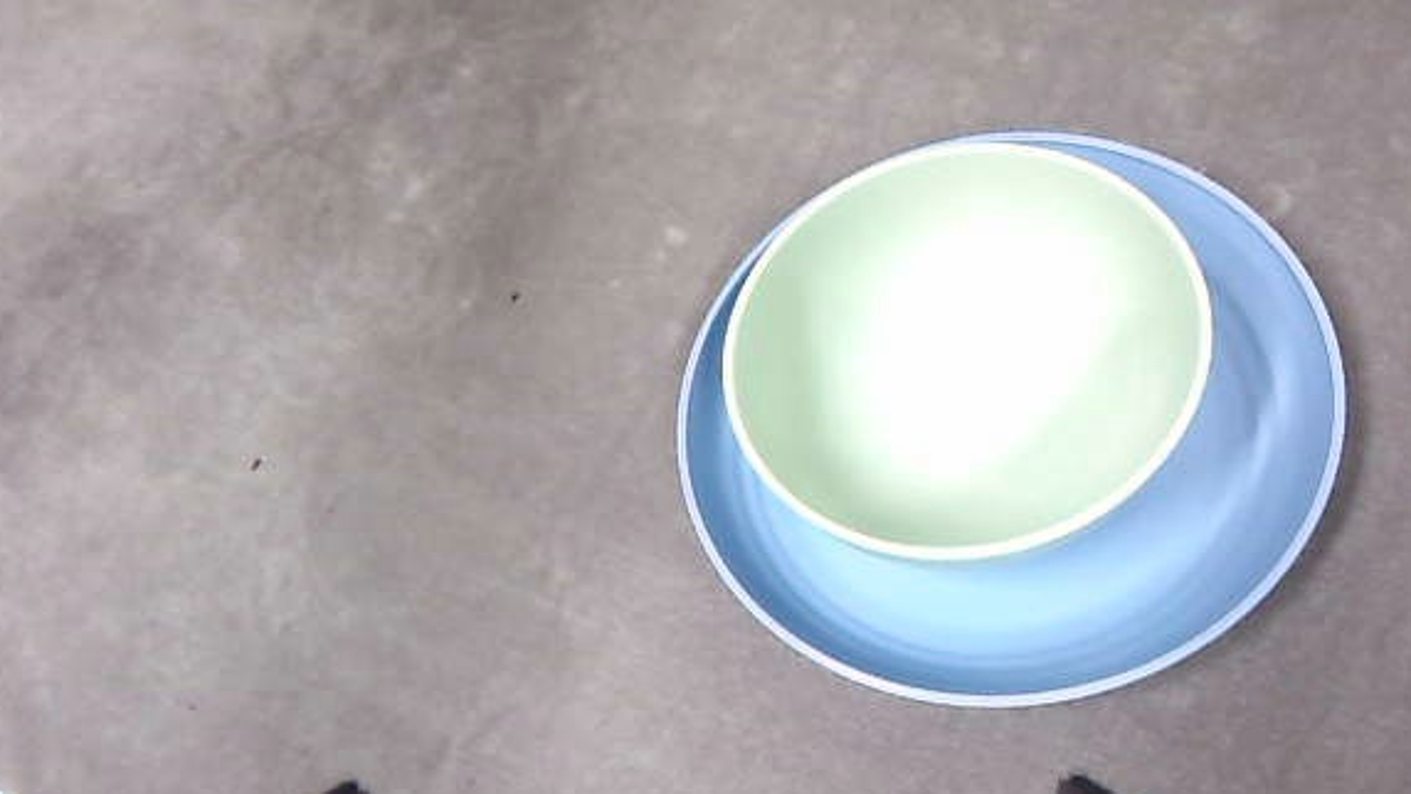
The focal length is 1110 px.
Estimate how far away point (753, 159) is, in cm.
43.7
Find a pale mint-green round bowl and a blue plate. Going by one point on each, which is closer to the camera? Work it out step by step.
Pale mint-green round bowl: pixel (965, 361), depth ≈ 37.7 cm
Blue plate: pixel (1069, 620), depth ≈ 33.5 cm
Compare the depths: 33.5 < 37.7
Closer: blue plate
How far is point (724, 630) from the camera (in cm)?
36.8
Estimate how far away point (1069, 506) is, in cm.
33.5
